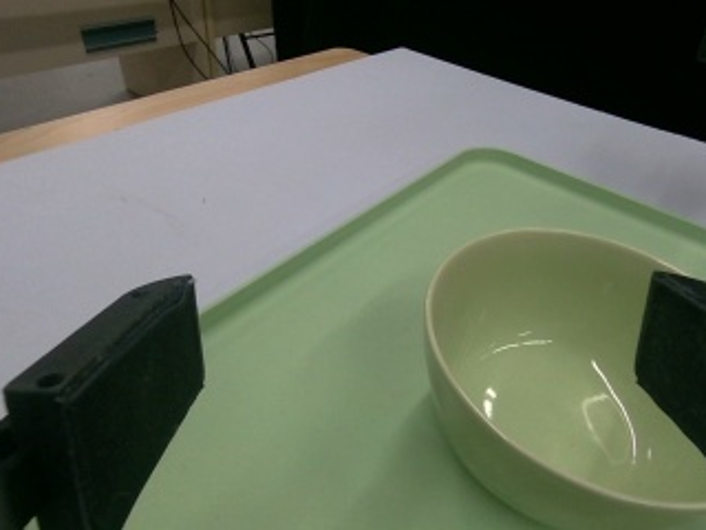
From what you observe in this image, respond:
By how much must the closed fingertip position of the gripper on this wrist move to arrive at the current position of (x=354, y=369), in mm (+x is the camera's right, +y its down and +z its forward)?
(-13, 41, 108)

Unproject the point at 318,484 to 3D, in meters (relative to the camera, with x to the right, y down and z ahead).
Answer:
(-0.013, 0.082, 0.179)

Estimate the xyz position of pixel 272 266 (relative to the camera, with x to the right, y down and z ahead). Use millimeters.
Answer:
(-43, 1, 256)

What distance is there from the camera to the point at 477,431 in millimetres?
140

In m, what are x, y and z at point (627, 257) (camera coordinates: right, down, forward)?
(0.118, -0.003, 0.201)

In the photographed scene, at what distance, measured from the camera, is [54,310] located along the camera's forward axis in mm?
241

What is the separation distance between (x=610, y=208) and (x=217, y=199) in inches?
11.13

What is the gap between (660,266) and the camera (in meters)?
0.195

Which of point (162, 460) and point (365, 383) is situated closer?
point (162, 460)

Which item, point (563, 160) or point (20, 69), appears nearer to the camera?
point (563, 160)

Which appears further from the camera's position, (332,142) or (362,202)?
(332,142)

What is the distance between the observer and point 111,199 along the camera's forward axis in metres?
0.317

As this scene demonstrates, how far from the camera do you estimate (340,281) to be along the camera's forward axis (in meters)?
0.267

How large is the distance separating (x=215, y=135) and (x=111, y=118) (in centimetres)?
12.8

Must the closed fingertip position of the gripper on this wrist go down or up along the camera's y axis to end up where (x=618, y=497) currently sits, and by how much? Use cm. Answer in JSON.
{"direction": "down", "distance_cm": 5.4}

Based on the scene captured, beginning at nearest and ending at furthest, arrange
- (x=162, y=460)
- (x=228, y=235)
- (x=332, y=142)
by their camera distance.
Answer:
(x=162, y=460), (x=228, y=235), (x=332, y=142)

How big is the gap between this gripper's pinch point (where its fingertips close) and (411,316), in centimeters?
13.9

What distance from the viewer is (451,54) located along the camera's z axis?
1006mm

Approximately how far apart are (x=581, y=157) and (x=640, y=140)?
3.69 inches

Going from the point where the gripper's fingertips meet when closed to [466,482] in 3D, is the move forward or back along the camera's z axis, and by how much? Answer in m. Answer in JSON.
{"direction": "forward", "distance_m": 0.070}

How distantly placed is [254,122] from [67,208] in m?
0.175

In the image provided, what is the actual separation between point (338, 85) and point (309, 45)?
0.908 meters

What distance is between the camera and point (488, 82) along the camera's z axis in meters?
0.556

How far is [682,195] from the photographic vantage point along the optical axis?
37.3cm

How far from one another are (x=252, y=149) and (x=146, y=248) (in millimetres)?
138

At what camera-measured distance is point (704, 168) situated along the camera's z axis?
0.413m

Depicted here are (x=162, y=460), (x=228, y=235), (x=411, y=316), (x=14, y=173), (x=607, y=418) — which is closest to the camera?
(x=162, y=460)
